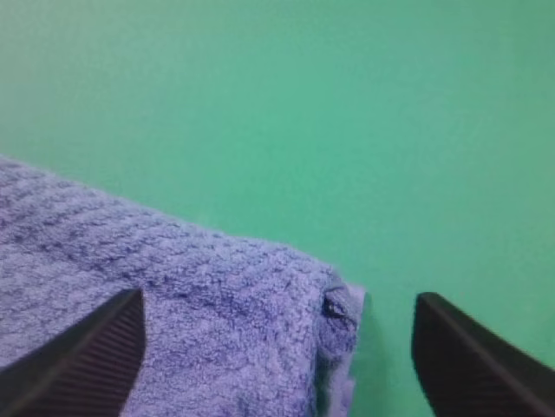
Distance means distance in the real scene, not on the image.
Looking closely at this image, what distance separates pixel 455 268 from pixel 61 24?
0.24 metres

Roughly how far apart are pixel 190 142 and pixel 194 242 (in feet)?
0.19

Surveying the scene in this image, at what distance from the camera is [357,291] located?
0.657 feet

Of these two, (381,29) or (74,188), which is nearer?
(74,188)

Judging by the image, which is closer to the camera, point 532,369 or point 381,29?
point 532,369

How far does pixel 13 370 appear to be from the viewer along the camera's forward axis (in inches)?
3.02

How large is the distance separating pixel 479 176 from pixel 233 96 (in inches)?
5.30

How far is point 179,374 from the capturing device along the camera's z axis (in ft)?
0.57

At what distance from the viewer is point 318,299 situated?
174 millimetres

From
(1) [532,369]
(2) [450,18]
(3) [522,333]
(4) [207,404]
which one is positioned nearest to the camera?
(1) [532,369]

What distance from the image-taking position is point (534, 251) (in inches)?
8.51

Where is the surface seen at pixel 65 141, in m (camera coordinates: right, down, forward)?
(-0.107, -0.028, 0.218)

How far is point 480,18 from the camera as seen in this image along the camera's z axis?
0.792ft

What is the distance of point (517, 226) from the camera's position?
218mm

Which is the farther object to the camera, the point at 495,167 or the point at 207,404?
the point at 495,167

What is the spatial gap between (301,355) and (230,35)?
0.550ft

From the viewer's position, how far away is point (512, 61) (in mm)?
237

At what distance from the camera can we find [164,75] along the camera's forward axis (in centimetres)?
22.7

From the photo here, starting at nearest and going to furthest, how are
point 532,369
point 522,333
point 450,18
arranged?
point 532,369, point 522,333, point 450,18

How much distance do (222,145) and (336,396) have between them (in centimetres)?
12.9

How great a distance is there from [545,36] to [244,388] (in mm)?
243

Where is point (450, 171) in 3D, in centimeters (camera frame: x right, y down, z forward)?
(9.0, -1.3, 22.3)

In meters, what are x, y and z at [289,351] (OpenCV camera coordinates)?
(0.005, 0.061, 0.171)
